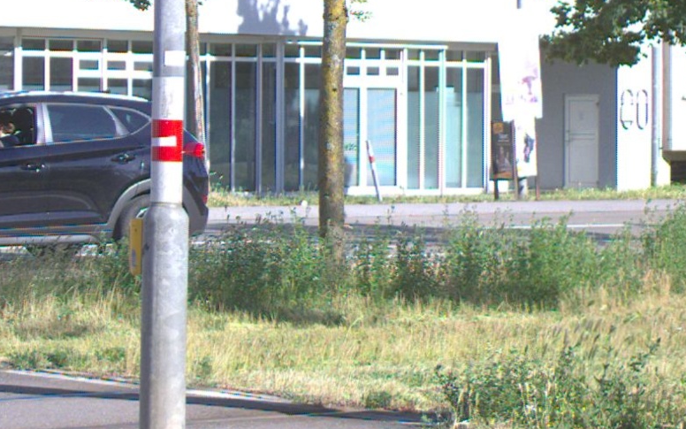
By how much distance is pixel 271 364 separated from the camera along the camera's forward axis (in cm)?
1642

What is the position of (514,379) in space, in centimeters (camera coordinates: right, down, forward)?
(90, 86, 1599)

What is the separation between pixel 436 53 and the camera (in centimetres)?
5778

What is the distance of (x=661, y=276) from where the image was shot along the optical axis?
74.1 feet

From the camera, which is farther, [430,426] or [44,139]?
[44,139]

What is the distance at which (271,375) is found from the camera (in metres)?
16.3

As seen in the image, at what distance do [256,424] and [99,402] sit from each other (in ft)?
4.28

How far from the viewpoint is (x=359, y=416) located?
14.2m

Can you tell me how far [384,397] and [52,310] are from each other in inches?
203

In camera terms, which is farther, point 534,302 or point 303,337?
point 534,302

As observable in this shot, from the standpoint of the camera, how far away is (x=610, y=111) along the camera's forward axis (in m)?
63.5

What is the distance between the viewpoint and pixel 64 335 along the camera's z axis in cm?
1884

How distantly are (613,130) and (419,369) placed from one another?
47.3m

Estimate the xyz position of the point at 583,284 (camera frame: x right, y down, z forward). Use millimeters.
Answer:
(1736, 498, 21984)

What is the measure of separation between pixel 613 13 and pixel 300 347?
3188 cm

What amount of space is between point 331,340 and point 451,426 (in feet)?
16.0

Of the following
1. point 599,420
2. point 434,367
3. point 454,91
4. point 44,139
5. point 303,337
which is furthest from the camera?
point 454,91

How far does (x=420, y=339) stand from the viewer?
17916 millimetres

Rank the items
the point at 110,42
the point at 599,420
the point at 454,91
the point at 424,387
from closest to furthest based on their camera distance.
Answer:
1. the point at 599,420
2. the point at 424,387
3. the point at 110,42
4. the point at 454,91

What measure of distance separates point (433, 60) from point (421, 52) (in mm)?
7193

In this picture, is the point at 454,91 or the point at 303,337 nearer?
the point at 303,337

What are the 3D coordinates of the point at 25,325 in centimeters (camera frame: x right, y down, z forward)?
(-200, 70, 1907)

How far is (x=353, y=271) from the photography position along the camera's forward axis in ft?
69.1
